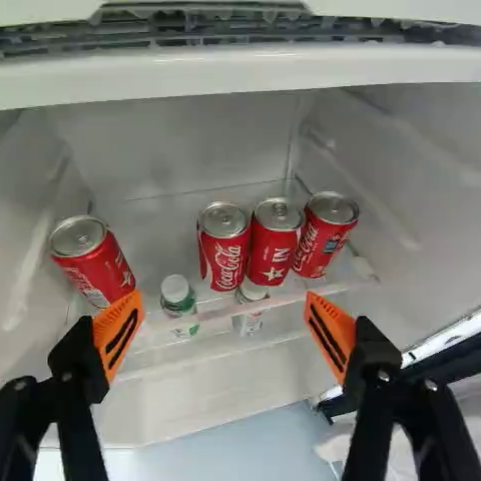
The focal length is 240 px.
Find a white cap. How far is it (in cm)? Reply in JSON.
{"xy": [175, 288], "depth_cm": 34.6}
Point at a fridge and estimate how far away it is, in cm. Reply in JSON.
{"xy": [128, 114], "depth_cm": 34.5}
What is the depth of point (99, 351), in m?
0.123
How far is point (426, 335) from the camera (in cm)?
26.6
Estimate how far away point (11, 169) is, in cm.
22.0
